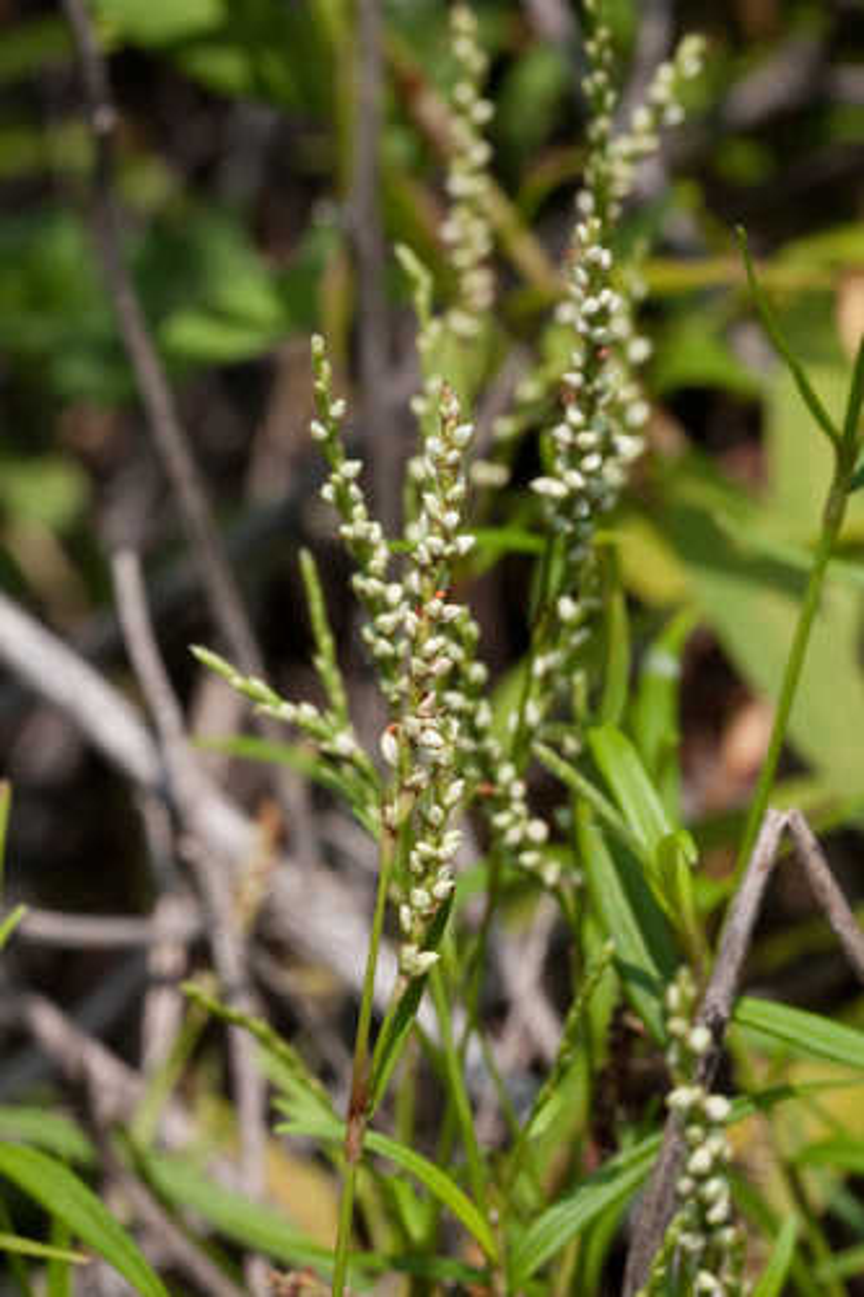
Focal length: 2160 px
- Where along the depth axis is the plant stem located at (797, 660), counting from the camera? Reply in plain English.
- The camera sees the plant stem located at (797, 660) at a depth of 21.0 cm.
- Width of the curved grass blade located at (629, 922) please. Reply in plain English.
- The physical width of the curved grass blade located at (629, 922) comes out to 0.6 cm.
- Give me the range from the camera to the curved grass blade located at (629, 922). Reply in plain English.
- From the lens, the curved grass blade located at (629, 922) is about 23.0 cm away.
